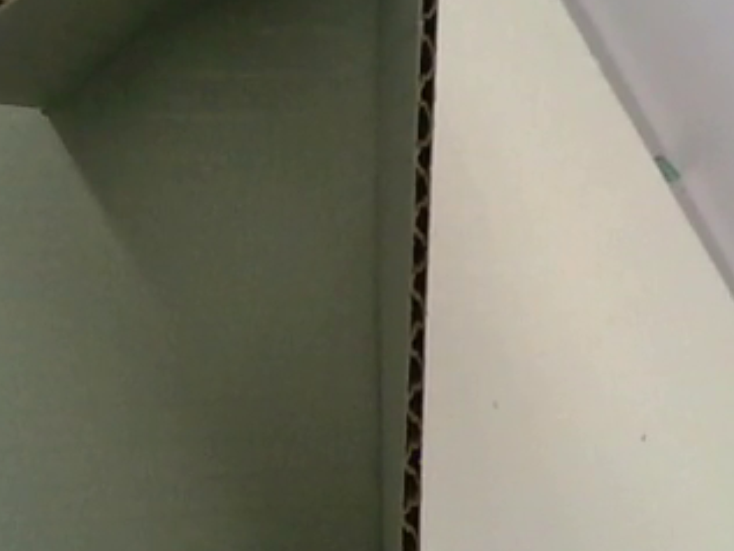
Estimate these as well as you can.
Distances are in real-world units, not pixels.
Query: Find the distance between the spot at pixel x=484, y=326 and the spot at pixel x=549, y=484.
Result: About 2.5 in.
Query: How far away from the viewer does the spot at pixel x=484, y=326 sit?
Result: About 13.5 in.
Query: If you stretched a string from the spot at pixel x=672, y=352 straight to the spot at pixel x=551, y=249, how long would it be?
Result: About 3.2 in.
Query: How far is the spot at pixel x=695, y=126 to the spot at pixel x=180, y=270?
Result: About 16.6 in.
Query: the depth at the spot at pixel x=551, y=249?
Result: About 15.0 in.
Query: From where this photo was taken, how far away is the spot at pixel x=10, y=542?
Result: About 3.7 in.
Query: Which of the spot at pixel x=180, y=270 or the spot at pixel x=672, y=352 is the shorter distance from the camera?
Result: The spot at pixel x=180, y=270.
